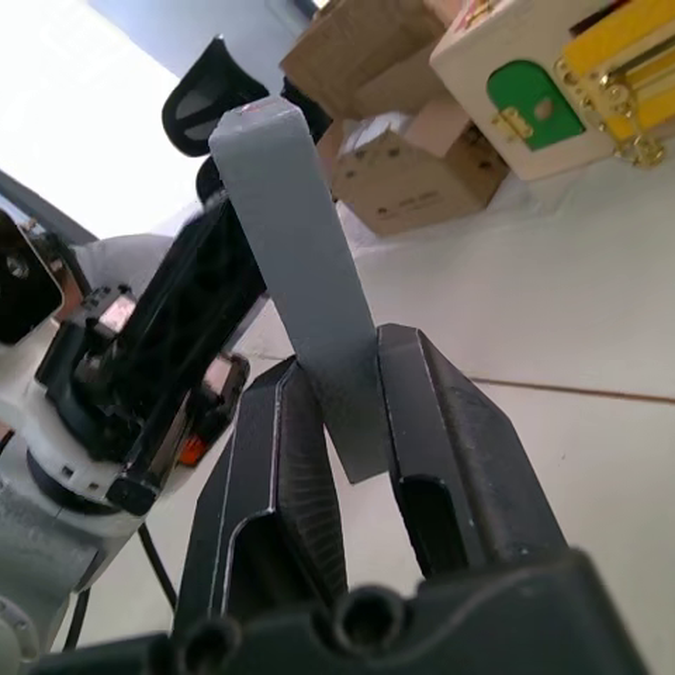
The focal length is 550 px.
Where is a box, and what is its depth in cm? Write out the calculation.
Pixel: (408, 172)
Endpoints: (399, 114), (432, 223)
Apparent size = sqrt((432 - 399)^2 + (223 - 114)^2) = 114 px
Actual size ≈ 11.1 cm
Depth = focal length * actual size / apparent size = 550 * 11.1 / 114 = 53.6 cm
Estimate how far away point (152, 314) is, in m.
0.161
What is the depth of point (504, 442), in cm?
6.9
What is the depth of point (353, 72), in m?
0.600
